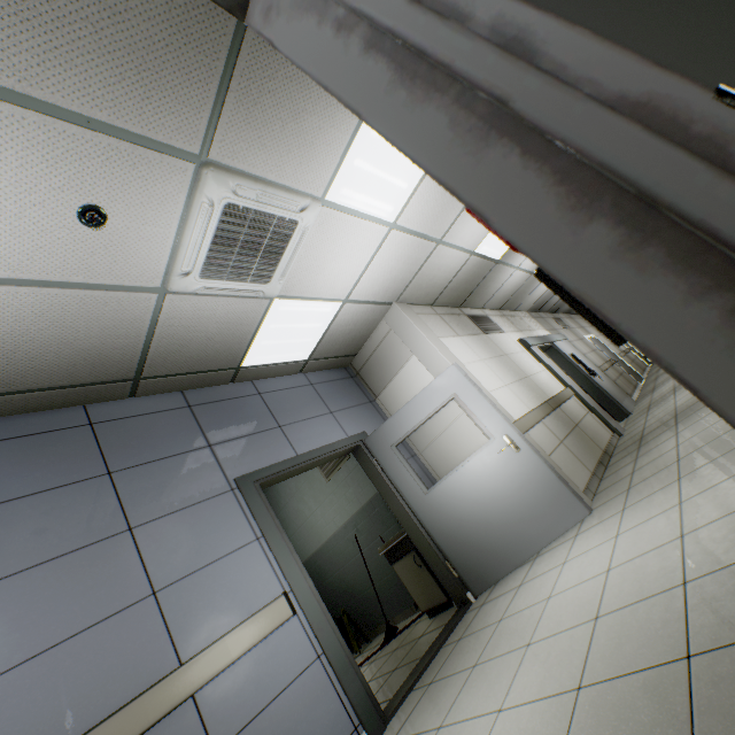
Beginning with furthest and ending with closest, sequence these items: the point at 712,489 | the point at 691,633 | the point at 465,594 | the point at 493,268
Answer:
1. the point at 493,268
2. the point at 465,594
3. the point at 712,489
4. the point at 691,633

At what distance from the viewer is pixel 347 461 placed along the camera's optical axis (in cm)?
586

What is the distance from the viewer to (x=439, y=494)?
4.09m

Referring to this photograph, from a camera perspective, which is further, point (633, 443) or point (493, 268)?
point (493, 268)

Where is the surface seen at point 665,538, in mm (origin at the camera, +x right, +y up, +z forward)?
(1825, -1044, 2250)

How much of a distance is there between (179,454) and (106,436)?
576 mm

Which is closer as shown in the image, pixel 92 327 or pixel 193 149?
pixel 193 149

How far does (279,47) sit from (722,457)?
363cm

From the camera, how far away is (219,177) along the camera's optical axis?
233 cm

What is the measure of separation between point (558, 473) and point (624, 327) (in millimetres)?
3849

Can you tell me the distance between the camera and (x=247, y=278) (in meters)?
3.07

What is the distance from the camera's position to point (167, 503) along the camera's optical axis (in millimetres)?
2928

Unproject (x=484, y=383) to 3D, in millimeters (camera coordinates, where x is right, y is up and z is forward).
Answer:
(1526, -203, 4812)

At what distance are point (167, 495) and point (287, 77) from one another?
10.1ft

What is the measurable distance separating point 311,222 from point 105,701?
133 inches

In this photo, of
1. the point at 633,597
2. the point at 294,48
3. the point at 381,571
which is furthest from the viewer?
the point at 381,571

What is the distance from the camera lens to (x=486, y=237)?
17.0 ft

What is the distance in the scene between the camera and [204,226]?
2506mm

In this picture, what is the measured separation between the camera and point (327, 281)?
12.6 feet

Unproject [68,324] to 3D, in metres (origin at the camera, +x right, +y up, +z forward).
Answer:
(-2.04, 0.29, 2.51)

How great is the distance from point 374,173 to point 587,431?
4.93 metres

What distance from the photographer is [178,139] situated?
2.08 m

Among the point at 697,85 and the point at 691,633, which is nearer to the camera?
the point at 697,85
